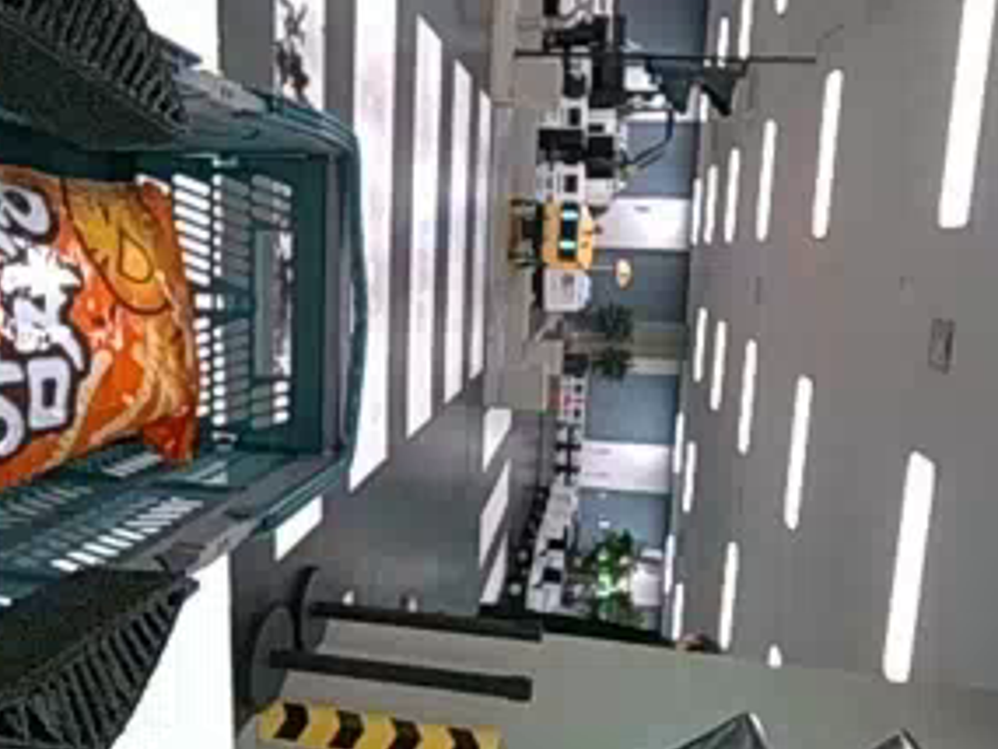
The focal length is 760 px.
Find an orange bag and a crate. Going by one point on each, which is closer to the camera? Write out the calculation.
Orange bag: pixel (75, 316), depth ≈ 33.6 cm
Crate: pixel (257, 173), depth ≈ 45.6 cm
Depths: 33.6 < 45.6
Closer: orange bag
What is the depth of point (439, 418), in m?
5.040
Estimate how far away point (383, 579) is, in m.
3.947
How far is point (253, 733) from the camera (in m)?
2.456
